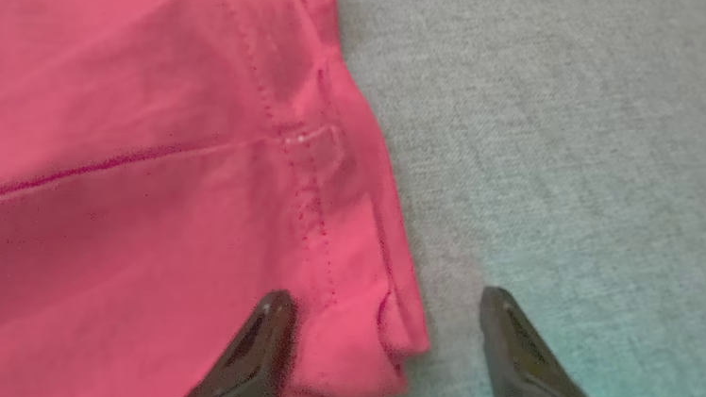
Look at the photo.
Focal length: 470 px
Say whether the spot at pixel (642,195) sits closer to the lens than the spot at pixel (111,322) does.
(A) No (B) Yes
(A) No
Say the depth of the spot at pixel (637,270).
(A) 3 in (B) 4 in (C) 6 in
(B) 4 in
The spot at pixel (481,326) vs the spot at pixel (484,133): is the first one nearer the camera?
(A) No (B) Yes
(B) Yes
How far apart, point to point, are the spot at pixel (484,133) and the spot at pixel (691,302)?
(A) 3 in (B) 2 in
(A) 3 in
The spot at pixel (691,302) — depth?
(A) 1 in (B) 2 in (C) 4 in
(C) 4 in
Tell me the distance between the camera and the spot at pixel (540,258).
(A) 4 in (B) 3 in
(A) 4 in
